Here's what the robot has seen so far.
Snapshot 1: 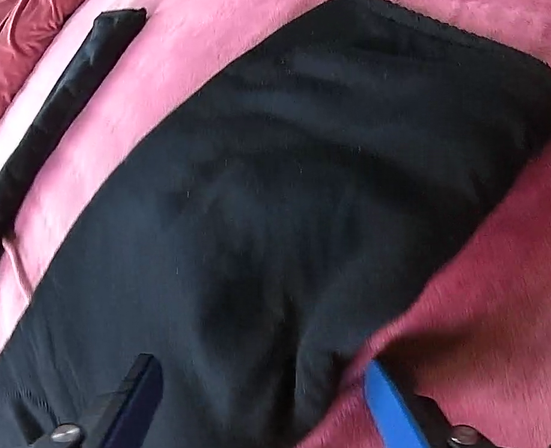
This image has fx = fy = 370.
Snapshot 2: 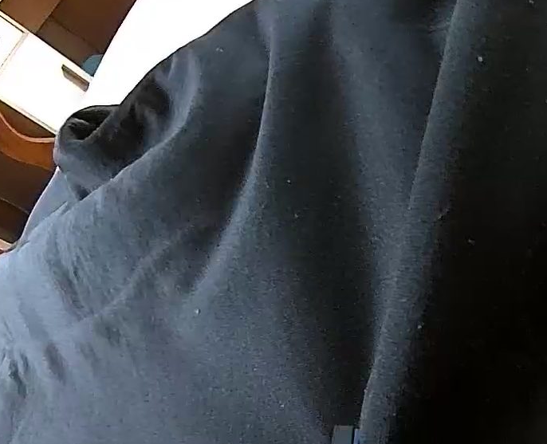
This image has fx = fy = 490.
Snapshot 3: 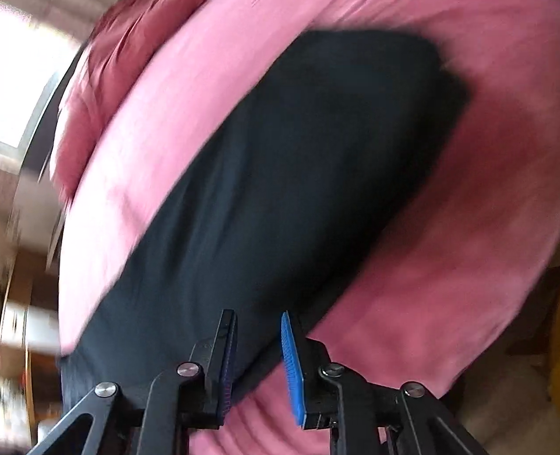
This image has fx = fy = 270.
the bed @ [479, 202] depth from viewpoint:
0.110 m
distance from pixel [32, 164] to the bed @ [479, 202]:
2.136 m
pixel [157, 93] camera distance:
0.526 m
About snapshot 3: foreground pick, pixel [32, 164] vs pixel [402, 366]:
pixel [402, 366]
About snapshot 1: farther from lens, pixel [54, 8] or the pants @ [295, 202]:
pixel [54, 8]
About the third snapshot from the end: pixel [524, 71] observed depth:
0.111 m
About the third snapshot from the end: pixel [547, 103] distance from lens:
0.103 m
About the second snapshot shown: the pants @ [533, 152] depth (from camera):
0.096 m
